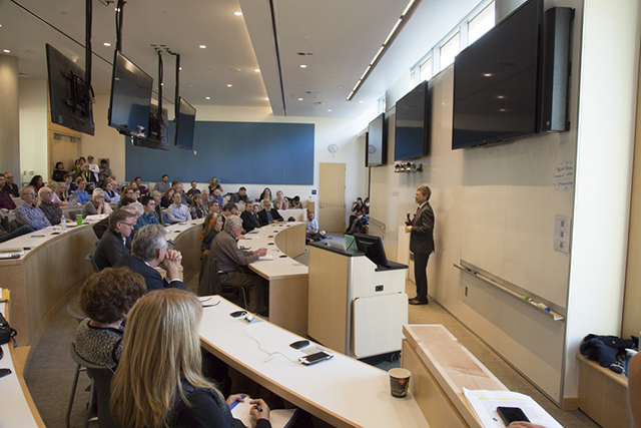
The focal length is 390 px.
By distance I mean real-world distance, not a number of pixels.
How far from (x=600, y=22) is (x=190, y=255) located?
6.42 m

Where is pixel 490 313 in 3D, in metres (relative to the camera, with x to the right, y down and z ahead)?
(1.73, 1.01, 3.98)

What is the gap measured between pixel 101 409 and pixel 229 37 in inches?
239

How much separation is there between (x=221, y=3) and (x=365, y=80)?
3496 millimetres

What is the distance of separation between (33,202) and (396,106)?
6166 mm

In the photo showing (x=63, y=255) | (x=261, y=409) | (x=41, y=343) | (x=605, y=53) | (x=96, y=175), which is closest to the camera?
(x=261, y=409)

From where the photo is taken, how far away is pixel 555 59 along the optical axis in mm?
2824

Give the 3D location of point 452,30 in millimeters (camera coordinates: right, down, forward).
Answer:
(1811, -2520, 5352)

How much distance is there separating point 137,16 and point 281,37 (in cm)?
216

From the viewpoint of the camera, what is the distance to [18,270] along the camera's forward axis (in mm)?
3564

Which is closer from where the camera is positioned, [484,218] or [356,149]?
[484,218]

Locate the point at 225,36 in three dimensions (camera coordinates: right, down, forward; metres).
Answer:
(-1.57, -2.94, 6.46)

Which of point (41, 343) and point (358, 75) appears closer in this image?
point (41, 343)

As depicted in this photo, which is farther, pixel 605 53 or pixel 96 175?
pixel 96 175

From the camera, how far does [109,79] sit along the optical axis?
10547 mm

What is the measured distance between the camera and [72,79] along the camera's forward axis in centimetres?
471

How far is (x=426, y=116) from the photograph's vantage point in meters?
5.71

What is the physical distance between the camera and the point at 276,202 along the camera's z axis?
37.4 feet

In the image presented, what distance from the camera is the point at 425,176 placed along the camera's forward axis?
603 centimetres

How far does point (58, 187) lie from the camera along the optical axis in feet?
28.2

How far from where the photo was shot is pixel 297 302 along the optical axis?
4.03 metres

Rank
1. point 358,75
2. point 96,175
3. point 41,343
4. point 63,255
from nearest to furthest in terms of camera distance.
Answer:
point 41,343 < point 63,255 < point 358,75 < point 96,175

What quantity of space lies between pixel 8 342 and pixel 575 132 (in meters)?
3.81
